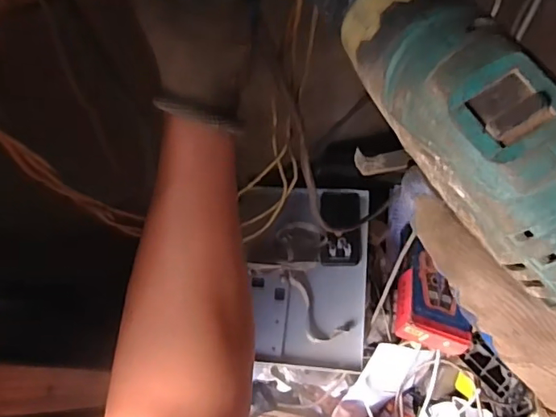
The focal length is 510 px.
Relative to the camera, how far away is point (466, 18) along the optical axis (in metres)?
0.17

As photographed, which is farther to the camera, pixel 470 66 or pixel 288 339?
pixel 288 339

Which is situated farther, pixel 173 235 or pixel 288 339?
pixel 288 339

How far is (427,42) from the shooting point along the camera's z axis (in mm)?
172

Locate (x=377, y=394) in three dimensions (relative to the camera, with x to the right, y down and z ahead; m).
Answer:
(0.211, 0.393, 1.087)

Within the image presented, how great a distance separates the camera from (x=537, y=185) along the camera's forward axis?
0.15 m

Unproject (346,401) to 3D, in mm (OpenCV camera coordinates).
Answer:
(145, 412, 1095)

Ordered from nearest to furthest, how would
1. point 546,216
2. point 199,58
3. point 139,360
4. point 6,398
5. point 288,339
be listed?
point 546,216
point 199,58
point 139,360
point 6,398
point 288,339

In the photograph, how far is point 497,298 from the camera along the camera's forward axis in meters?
0.20

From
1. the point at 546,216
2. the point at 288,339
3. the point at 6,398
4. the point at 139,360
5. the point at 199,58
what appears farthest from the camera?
the point at 288,339

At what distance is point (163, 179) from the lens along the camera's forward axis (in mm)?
316

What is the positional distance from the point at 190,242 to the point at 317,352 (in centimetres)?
67.0

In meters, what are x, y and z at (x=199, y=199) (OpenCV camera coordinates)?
(-0.048, -0.006, 0.316)

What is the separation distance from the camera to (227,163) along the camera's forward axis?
1.046ft

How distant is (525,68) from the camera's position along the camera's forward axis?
0.16 meters

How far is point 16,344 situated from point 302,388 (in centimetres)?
75.0

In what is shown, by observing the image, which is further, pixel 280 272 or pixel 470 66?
pixel 280 272

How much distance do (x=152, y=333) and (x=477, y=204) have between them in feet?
0.73

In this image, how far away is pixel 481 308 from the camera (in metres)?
0.20

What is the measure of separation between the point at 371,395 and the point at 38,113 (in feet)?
2.76

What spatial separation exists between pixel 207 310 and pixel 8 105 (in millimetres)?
443

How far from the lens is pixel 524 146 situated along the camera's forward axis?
15.2cm

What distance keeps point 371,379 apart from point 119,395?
2.788 feet
